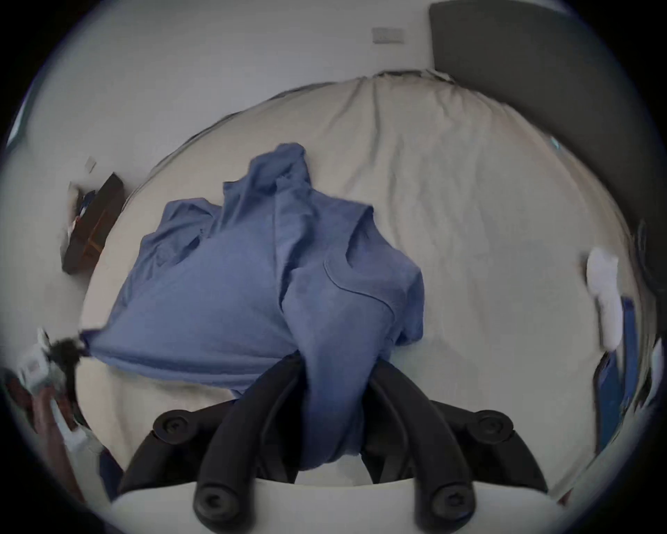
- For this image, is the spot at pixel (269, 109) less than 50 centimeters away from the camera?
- no
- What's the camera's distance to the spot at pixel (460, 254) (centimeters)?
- 17.1 centimeters
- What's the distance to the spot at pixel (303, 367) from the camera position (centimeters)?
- 8.8 centimeters
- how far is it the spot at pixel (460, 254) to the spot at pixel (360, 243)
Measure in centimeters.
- 10.2 centimeters
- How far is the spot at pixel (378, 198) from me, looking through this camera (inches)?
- 8.9 inches
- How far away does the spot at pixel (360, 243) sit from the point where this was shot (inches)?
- 7.2 inches
